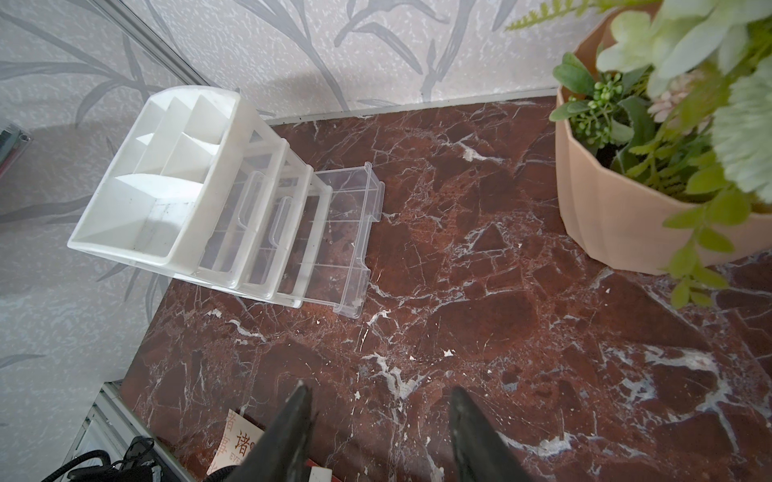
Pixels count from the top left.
Please say if the peach flower pot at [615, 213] is on the left or right of the tool.
Options: left | right
-> right
How far above or below the gripper's pointing line is the peach flower pot in the wrist camera image in centimeters?
-> 1.3 centimeters up
If the hand keeps moving straight where it points, how far until the fingertips are level with the peach flower pot?
Options: 13.6 centimeters | 23.1 centimeters
-> 13.6 centimeters
